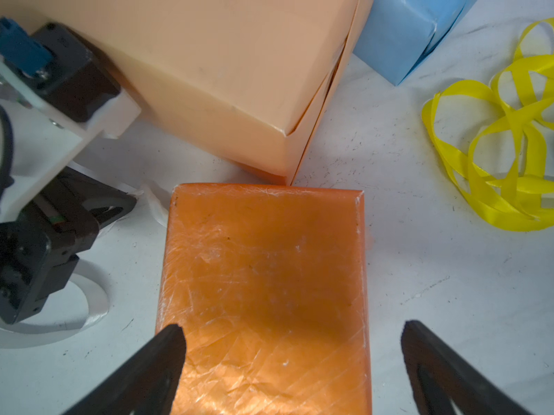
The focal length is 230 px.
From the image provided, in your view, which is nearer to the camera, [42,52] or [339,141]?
[42,52]

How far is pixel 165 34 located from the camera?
11.9 cm

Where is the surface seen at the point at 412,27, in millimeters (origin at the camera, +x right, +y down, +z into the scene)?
(115, -142, 187)

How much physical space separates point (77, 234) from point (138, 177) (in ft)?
0.37

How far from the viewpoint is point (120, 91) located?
0.466ft

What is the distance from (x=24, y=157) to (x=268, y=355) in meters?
0.17

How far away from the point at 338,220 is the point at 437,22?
17.0cm

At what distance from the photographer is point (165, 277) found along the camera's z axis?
150mm

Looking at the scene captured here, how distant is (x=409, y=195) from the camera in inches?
9.07

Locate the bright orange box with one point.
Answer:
(268,258)

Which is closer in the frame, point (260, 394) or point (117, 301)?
point (260, 394)

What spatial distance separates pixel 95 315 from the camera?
0.744ft

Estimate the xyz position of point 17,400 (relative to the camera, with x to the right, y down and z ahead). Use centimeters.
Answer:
(-22.3, 15.6, 21.9)

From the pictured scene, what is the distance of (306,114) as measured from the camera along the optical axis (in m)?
0.12

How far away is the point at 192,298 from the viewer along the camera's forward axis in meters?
0.15

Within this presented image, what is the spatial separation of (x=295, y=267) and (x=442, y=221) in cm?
17.5

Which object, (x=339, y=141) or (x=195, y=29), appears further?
(x=339, y=141)

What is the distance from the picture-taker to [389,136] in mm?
242
